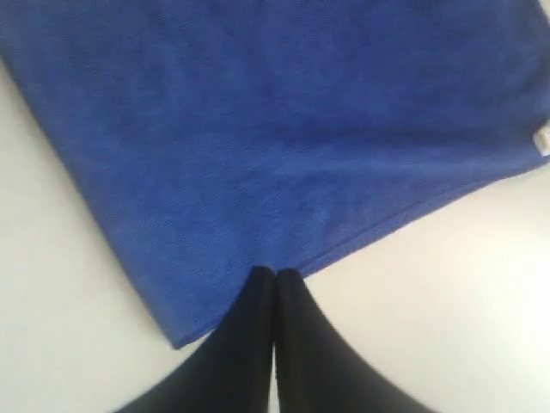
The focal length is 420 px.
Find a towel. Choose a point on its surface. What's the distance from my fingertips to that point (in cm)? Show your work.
Where the fingertips would meet: at (272, 301), depth ≈ 12.0 cm
Towel: at (284, 129), depth ≈ 25.5 cm
Forward = object depth - fingertip depth = 25.5 - 12.0 = 13.5 cm
Right of the fingertips ≈ 0.7 cm
Down from the fingertips ≈ -6.8 cm
Straight-line distance = √(forward² + right² + down²) = √(13.5² + 0.7² + (-6.8)²) = 15.1 cm
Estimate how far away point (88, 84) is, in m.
0.248
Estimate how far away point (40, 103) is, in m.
0.246
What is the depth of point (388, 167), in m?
0.263
